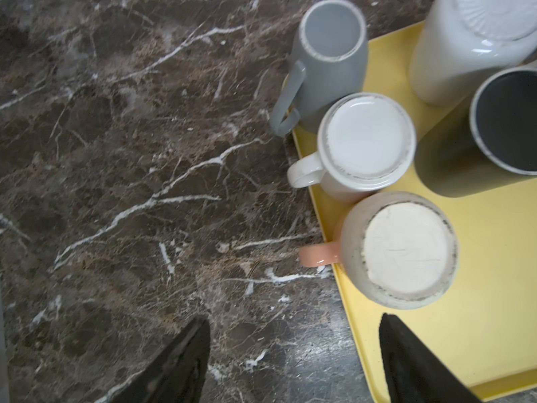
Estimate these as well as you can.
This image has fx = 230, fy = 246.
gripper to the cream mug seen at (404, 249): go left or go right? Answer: right
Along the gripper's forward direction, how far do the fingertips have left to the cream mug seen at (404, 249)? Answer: 6.8 cm
